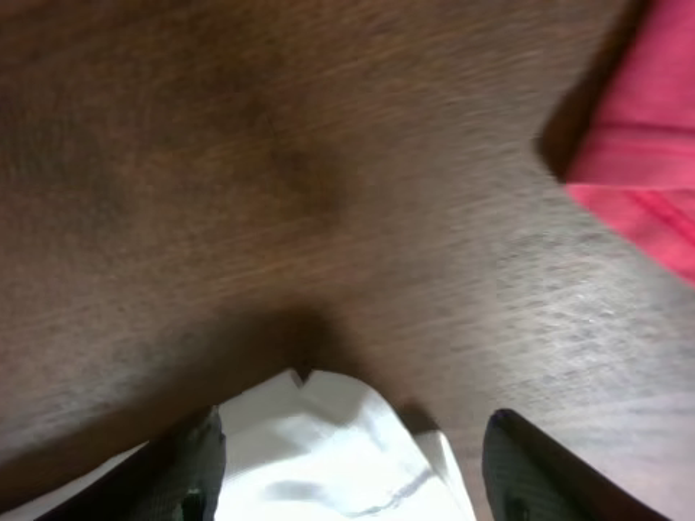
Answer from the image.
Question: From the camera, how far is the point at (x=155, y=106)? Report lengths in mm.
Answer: About 114 mm.

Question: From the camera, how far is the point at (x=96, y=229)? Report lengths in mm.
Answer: About 127 mm.

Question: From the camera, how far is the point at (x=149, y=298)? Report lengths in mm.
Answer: About 137 mm.

